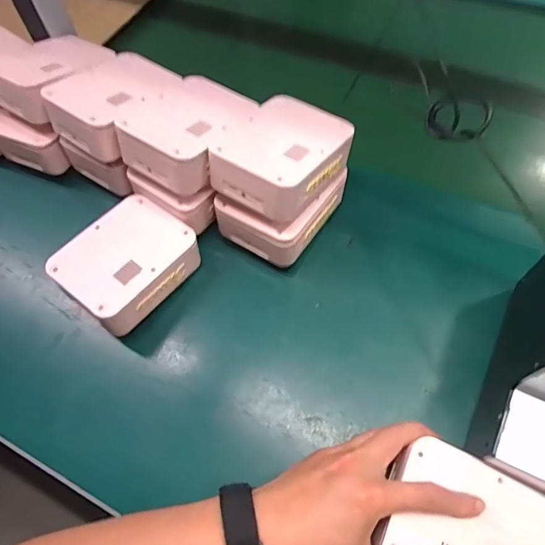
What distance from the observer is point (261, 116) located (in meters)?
0.450

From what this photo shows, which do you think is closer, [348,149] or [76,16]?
[348,149]

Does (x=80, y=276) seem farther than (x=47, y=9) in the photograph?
No

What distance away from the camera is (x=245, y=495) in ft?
1.075

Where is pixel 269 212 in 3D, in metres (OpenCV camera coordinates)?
(-0.003, -0.054, 0.401)

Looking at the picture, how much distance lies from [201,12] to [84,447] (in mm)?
734

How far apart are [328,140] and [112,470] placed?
0.389m

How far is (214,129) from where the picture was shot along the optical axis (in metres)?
0.440

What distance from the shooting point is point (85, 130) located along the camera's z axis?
448 millimetres

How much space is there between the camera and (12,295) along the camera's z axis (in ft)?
1.709

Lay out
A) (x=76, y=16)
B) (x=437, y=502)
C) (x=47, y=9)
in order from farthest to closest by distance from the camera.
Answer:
(x=76, y=16) → (x=47, y=9) → (x=437, y=502)

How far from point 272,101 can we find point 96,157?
0.635 feet

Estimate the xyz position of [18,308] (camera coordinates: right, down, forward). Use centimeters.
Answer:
(-29.6, 4.1, 52.1)

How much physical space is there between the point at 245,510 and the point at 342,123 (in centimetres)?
35.5

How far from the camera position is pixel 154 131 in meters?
0.425

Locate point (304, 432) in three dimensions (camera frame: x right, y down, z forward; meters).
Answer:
(0.030, 0.147, 0.410)

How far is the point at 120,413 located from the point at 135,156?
0.260 metres

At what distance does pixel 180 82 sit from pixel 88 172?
15.2 cm

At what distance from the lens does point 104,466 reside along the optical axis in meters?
0.454

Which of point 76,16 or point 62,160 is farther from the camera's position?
point 76,16

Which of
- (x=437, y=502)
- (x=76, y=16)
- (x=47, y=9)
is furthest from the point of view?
(x=76, y=16)

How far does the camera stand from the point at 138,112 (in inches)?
17.66

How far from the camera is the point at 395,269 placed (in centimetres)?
47.4
